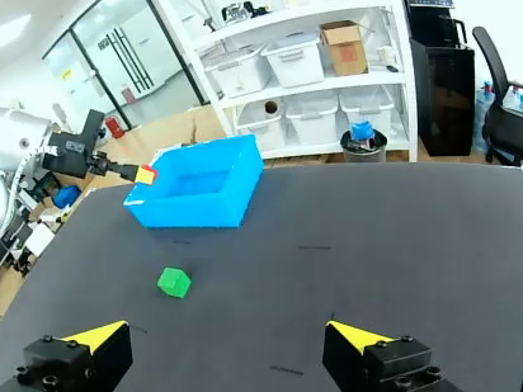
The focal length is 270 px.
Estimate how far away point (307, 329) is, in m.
0.271
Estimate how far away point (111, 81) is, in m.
3.502
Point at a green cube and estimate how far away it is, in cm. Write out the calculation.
Position in the image: (173, 279)
Edges: (160, 276), (188, 288)
Size in pixels = √((188 − 160)² + (288 − 276)²) = 30 px
True size ≈ 4.3 cm
Distance = focal length × true size / size in pixels = 270 × 4.3 / 30 = 38.7 cm
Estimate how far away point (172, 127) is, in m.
3.146
